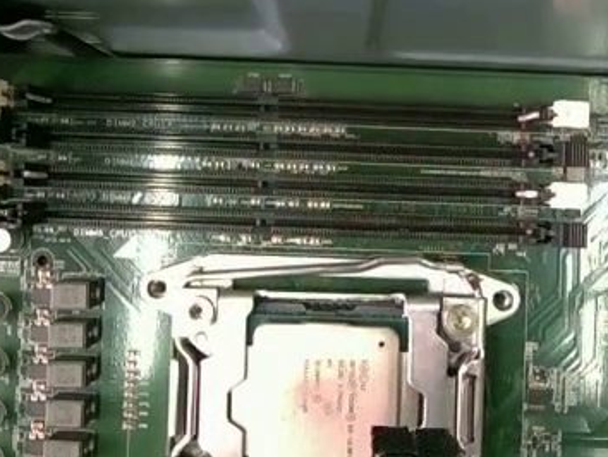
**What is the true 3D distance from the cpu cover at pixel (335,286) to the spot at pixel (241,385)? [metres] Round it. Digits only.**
0.04

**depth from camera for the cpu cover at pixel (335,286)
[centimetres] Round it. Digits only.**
19

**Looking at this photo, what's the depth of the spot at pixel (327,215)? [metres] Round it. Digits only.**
0.18

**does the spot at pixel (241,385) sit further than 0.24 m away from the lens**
No.

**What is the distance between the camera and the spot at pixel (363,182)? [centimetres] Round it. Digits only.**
18

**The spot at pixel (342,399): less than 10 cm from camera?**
No.

